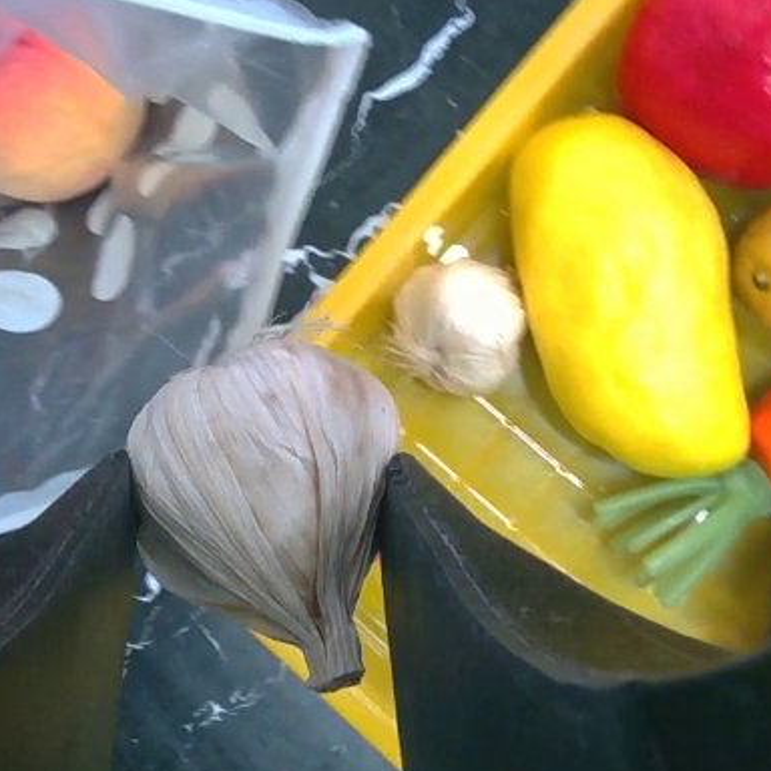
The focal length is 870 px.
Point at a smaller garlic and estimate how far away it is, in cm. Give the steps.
Position in the image: (454, 326)
Edges: (424, 380), (495, 265)
Apparent size = √((495 - 424)² + (380 - 265)²) = 135 px
True size ≈ 4.4 cm
Distance = focal length · true size / apparent size = 870 · 4.4 / 135 = 28.4 cm
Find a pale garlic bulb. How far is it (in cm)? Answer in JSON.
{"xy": [262, 472], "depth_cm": 12.9}
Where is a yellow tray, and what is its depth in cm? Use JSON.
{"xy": [464, 199], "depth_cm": 27.5}
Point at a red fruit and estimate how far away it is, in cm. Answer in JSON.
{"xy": [769, 47], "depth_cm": 24.2}
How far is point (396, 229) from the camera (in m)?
0.270
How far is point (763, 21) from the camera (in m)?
0.242
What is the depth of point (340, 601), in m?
0.128
